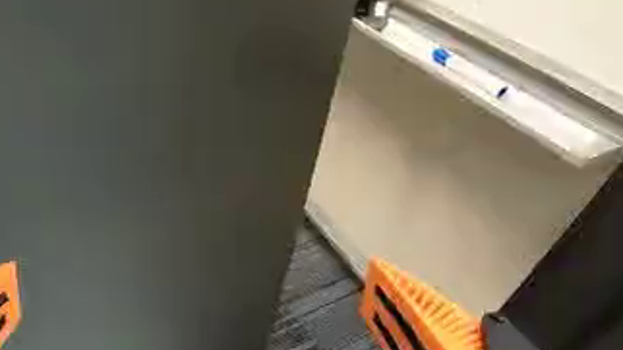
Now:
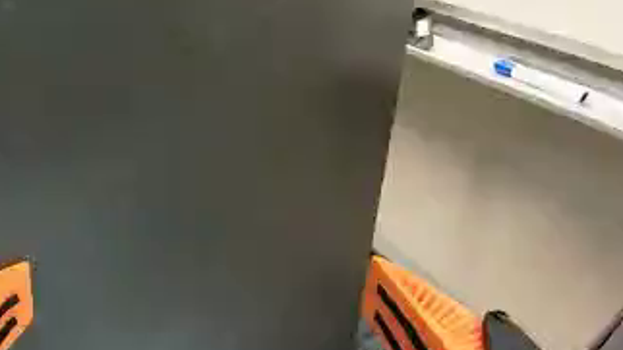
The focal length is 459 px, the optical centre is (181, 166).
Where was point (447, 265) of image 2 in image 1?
[377, 244]
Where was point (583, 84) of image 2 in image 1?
[505, 79]
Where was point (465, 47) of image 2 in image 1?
[413, 32]
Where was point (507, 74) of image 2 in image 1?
[443, 62]
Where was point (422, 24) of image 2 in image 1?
[381, 5]
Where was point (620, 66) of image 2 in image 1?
[540, 66]
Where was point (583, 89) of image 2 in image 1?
[503, 84]
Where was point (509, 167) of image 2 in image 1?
[442, 156]
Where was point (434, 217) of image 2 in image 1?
[372, 197]
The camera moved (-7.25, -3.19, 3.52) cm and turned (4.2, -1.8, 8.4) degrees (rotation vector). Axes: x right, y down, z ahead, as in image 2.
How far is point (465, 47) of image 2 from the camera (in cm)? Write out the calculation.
Match in image 1: (413, 32)
Lens distortion: small
With the camera's turn undone = (413, 32) rotated by (-4.2, 1.8, -8.4) degrees = (407, 33)
Parallax in x = 407 − 465 = -58 px
Pixels from centre = 407 − 181 = 226 px
Depth = (focal length × move right − pixels from centre × move ahead) / parallax = (459 × (-7.25) − 226 × 3.52) / (-58) = (-3327.75 − 795.52) / (-58) = -4123.27 / (-58) = 71.1 cm
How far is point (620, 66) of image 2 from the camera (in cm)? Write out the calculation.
Match in image 1: (540, 66)
Lens distortion: too large to triangulate
Estimated depth ≈ 53.5 cm
